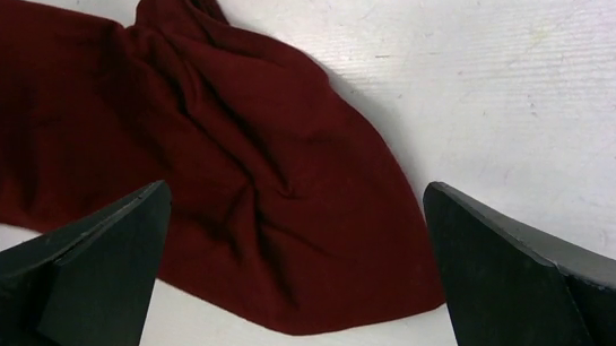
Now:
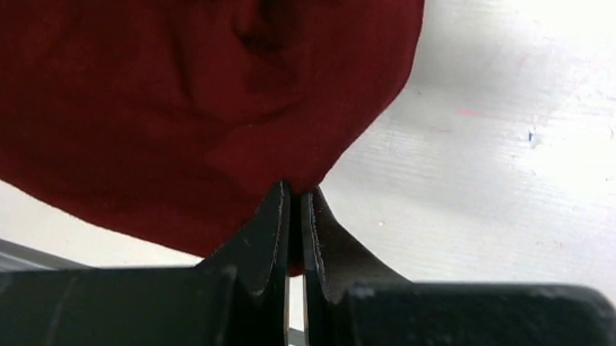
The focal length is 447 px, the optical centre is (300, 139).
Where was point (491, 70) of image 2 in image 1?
[482, 181]
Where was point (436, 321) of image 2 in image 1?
on the gripper
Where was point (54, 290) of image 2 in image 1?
on the gripper
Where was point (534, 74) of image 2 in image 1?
[519, 183]
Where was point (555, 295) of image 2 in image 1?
on the gripper
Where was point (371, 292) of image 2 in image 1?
on the gripper
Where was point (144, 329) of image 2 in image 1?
on the gripper
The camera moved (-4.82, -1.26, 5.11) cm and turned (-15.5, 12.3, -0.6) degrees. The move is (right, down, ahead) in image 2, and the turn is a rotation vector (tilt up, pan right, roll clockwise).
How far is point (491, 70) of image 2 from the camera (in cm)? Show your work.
In image 1: (482, 181)
Lens distortion: small
Corrected for the turn = (482, 181) rotated by (15.5, -12.3, 0.6) degrees = (379, 61)
Shift in x = 379 - 491 = -112 px
Pixels from centre = 379 - 300 = 79 px
Depth = (focal length · move right - pixels from centre · move ahead) / shift = (447 · (-4.82) - 79 · 5.11) / (-112) = (-2154.54 - 403.69) / (-112) = -2558.23 / (-112) = 22.8 cm
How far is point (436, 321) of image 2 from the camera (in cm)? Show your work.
In image 1: it moves with the camera, so can't triangulate
Depth by eye ≈ 3.2 cm
